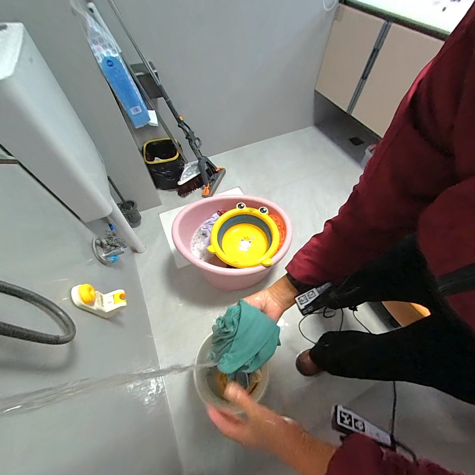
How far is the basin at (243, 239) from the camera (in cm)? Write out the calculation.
Edges: (209, 238), (280, 238)
Actual size ≈ 32.1 cm
Size in pixels = 280 - 209 = 71 px
Focal length ≈ 210 px
Distance from the camera = focal length × actual size / size in pixels = 210 × 32.1 / 71 = 94.9 cm
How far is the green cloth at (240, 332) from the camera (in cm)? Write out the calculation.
Edges: (244, 300), (244, 372)
Actual size ≈ 12.9 cm
Size in pixels = 372 - 300 = 72 px
Distance from the camera = focal length × actual size / size in pixels = 210 × 12.9 / 72 = 37.6 cm
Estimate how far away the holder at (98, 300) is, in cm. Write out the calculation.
Edges: (70, 296), (126, 305)
Actual size ≈ 15.9 cm
Size in pixels = √((126 - 70)² + (305 - 296)²) = 57 px
Distance from the camera = focal length × actual size / size in pixels = 210 × 15.9 / 57 = 58.6 cm
